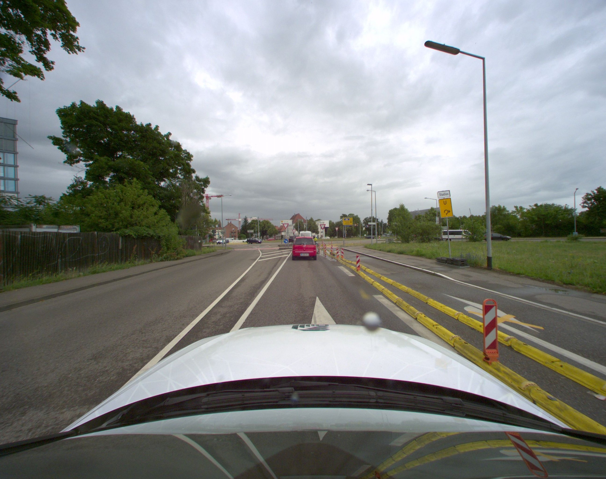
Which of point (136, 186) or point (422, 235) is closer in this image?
point (136, 186)

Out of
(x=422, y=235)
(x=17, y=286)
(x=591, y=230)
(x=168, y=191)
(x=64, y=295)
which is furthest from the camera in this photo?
(x=591, y=230)

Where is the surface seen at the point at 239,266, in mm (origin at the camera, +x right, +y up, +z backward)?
(-3794, -1560, -12803)

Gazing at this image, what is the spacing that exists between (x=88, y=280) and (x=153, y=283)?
3283 millimetres

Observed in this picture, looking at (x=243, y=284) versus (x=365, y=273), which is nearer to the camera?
(x=243, y=284)

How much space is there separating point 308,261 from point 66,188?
20249mm

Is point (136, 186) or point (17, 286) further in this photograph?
point (136, 186)

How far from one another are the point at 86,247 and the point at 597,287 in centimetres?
1897

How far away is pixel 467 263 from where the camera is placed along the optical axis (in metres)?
9.97

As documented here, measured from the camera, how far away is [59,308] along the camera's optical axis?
565 centimetres

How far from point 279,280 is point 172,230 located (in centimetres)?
1509

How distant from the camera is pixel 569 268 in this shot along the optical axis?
23.3 ft

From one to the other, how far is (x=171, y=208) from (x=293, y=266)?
2065 cm

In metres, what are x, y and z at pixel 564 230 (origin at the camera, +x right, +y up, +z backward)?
(59.96, 1.69, -52.92)

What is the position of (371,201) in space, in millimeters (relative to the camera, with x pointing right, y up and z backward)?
(8418, 4721, -29574)

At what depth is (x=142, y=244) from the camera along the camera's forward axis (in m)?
15.8

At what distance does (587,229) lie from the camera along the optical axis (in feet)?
167

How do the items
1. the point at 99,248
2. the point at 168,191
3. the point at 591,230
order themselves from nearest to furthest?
the point at 99,248 → the point at 168,191 → the point at 591,230

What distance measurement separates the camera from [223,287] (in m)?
7.27

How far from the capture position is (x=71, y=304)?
6.04 meters

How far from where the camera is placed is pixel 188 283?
8.20 m

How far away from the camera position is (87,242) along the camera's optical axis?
11.1 meters

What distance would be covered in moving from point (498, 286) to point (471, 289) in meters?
1.00
